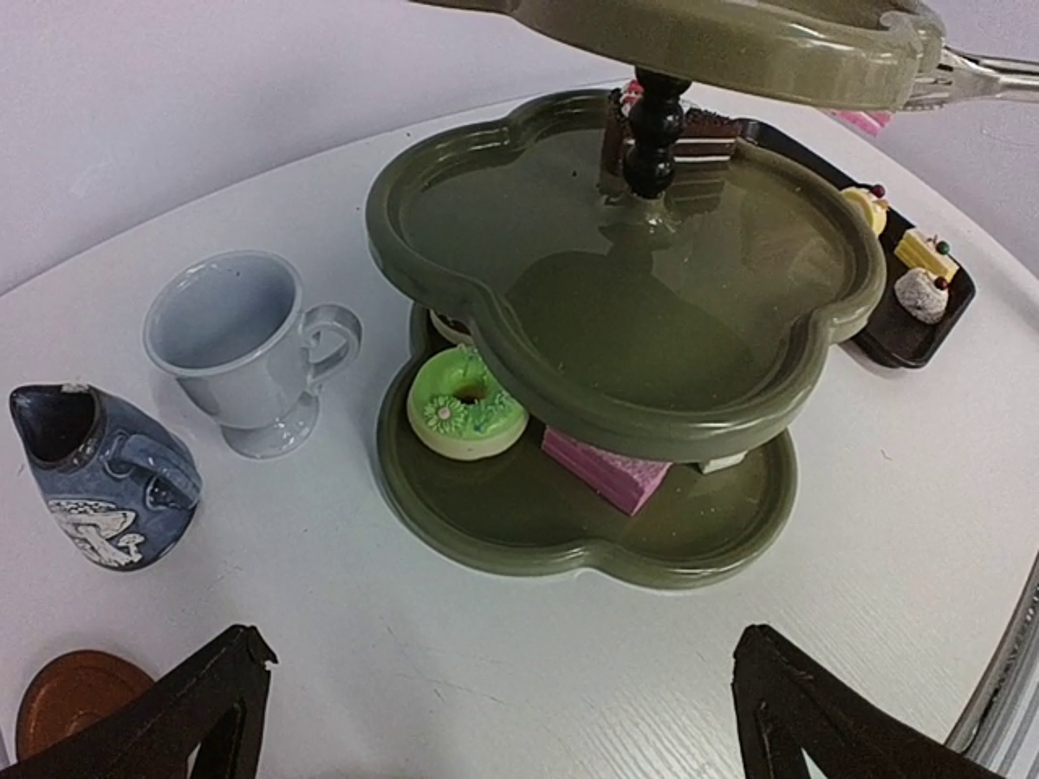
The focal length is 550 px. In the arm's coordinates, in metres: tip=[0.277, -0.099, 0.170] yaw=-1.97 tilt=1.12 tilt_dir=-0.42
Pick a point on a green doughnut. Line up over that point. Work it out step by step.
Green doughnut: pixel (468, 401)
Where the gripper would land: (484, 721)
Gap right in the picture: about -0.012 m
Gap up in the picture: about 0.171 m
Picture right, in the arm's axes = (cos(yaw), sin(yaw)) = (cos(-1.97), sin(-1.97)) = (-0.389, -0.921)
Picture up, in the arm's axes = (-sin(yaw), cos(yaw)) = (0.921, -0.389)
Move = gap right * picture right + gap up * picture up = -0.012 * (-0.389, -0.921) + 0.171 * (0.921, -0.389) = (0.162, -0.055) m
New position = tip + move = (0.277, -0.099) + (0.162, -0.055) = (0.439, -0.154) m
Length of the move = sqrt(0.162^2 + (-0.055)^2) = 0.171 m
Lined up already (within 0.02 m)? 0.171 >= 0.02, so no
